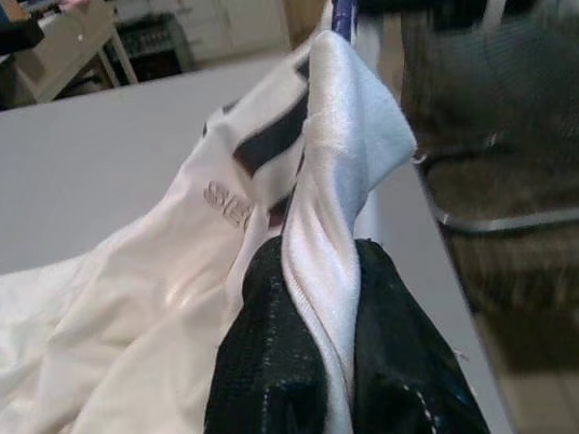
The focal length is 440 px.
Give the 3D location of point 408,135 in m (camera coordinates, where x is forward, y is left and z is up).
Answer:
(0.116, -0.032, 0.022)

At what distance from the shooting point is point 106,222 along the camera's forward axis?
1.312 feet

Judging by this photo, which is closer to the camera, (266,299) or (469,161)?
(266,299)

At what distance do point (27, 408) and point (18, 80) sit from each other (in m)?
0.938

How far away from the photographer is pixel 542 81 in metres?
0.612

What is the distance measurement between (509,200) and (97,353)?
0.729 metres

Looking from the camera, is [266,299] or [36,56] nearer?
[266,299]

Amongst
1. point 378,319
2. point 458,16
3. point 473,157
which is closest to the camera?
point 378,319

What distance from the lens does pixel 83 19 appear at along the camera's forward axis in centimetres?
120.0

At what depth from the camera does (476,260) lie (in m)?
0.682

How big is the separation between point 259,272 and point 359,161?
30mm

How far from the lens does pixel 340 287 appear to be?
0.224 ft

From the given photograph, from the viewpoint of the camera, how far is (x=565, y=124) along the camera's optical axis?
26.08 inches

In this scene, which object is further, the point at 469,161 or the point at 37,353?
the point at 469,161

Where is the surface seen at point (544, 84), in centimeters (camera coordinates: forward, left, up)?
(61.4, -36.0, 18.6)

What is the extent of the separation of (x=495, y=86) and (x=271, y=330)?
2.339ft

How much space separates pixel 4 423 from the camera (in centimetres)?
24.7

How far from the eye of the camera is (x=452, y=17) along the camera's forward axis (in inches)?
12.00

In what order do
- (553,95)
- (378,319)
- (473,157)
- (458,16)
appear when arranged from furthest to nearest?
(473,157) → (553,95) → (458,16) → (378,319)

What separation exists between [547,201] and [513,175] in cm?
7.5

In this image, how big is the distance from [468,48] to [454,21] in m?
0.372

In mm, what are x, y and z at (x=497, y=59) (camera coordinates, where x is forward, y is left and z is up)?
(615, -293, 222)

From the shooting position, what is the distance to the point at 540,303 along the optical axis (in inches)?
27.73
